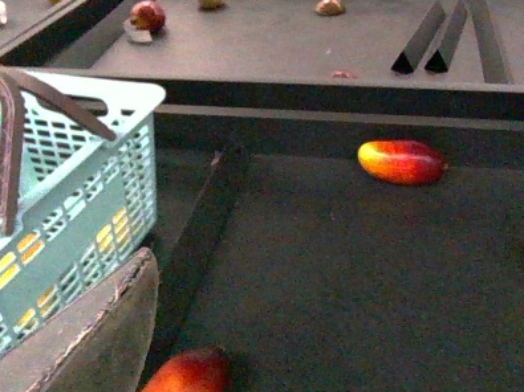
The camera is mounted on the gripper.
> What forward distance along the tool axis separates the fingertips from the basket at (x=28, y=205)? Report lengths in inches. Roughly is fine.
11 in
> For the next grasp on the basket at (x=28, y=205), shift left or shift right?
Left
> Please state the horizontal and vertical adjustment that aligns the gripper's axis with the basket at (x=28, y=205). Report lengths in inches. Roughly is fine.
Left by 10 in, then down by 7 in
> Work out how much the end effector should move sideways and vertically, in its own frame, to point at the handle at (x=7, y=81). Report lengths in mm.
Left by 258 mm, then down by 84 mm
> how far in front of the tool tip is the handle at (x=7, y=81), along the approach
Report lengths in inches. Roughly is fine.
12 in
